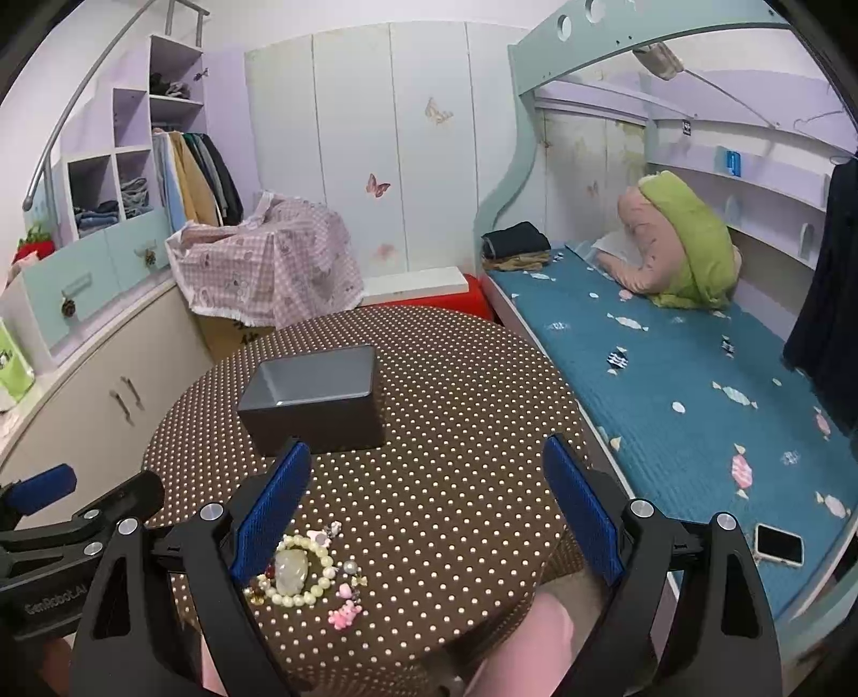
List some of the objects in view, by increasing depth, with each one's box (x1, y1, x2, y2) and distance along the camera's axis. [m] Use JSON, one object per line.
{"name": "pink charm", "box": [328, 599, 363, 631], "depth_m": 0.174}
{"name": "beaded bracelet", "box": [257, 535, 337, 607], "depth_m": 0.186}
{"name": "dark gray box", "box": [238, 345, 385, 457], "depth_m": 0.288}
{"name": "pink checkered cloth", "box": [166, 192, 363, 328], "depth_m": 1.032}
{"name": "pink plush pillow", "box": [596, 186, 685, 295], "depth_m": 1.044}
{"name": "hanging black garment", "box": [199, 134, 243, 225], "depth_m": 1.328}
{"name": "folded dark clothes", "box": [482, 221, 551, 259], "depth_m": 1.506}

